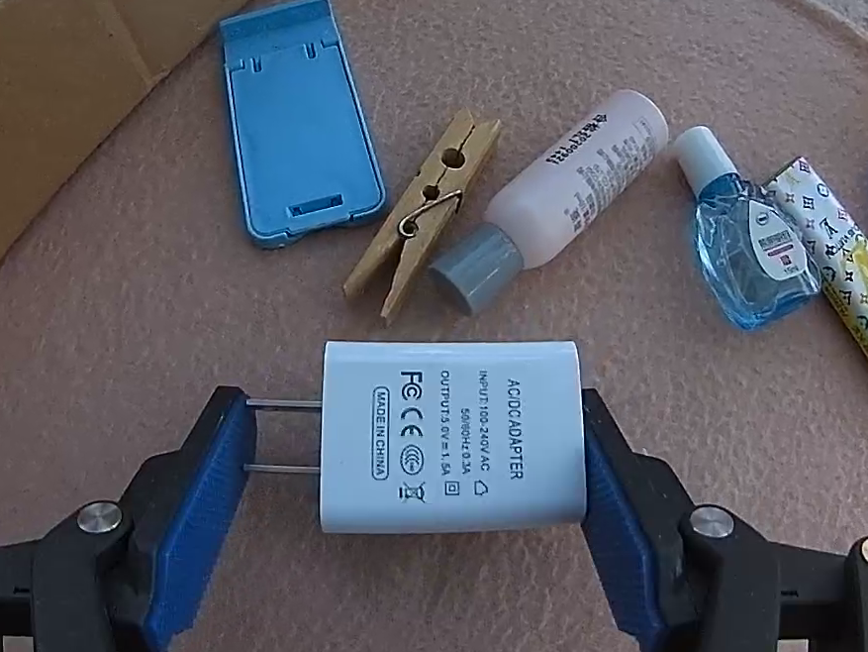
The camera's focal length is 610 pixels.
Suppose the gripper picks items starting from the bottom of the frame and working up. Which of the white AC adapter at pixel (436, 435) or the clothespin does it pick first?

the white AC adapter

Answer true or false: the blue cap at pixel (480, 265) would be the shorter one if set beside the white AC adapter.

true

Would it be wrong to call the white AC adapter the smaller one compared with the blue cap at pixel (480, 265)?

yes

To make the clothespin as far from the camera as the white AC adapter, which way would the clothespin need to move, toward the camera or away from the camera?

toward the camera

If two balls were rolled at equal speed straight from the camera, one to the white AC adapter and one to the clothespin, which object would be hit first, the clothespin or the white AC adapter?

the white AC adapter

